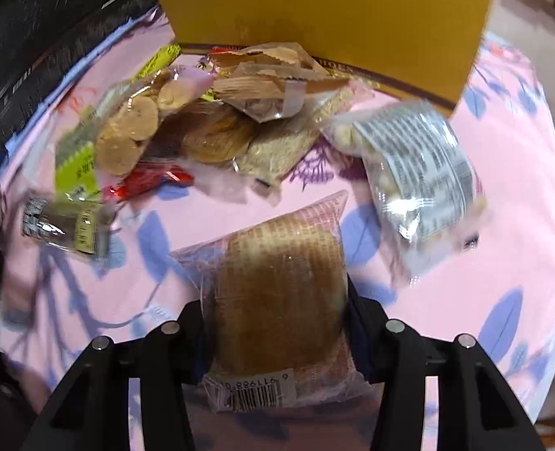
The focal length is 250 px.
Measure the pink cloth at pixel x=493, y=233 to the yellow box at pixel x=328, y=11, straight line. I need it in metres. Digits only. 0.196
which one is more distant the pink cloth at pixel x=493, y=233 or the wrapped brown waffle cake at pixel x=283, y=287 pink cloth
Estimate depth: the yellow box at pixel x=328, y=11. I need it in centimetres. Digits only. 13.4
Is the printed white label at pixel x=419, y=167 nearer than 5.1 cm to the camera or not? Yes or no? no
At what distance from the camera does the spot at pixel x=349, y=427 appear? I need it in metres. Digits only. 0.100
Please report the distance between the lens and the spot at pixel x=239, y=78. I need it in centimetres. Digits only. 11.1
